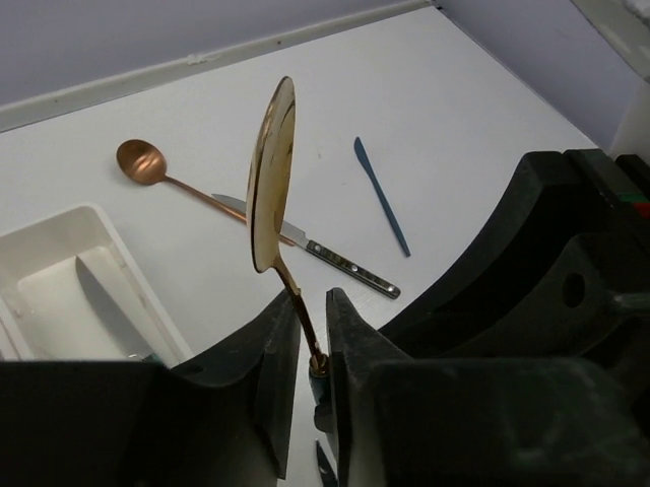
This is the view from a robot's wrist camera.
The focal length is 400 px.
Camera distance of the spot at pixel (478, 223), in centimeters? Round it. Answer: 52 cm
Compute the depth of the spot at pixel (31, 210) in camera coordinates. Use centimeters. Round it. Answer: 39 cm
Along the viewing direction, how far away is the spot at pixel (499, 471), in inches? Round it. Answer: 1 in
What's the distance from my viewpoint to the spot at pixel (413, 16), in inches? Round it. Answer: 29 in
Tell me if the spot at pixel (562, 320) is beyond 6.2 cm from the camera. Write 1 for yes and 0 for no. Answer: 1
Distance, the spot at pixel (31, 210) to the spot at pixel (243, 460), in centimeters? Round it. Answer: 43 cm
